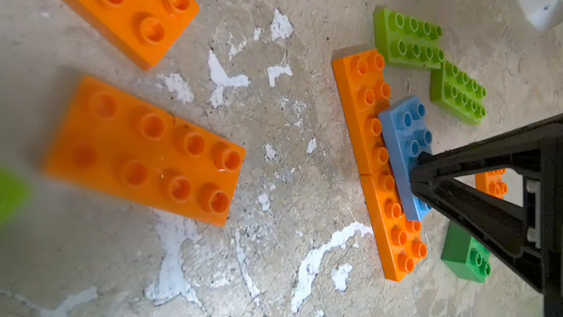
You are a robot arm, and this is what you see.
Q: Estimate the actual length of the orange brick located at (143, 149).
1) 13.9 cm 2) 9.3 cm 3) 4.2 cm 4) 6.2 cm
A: 4
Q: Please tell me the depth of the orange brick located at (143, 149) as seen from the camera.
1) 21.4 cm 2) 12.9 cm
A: 2
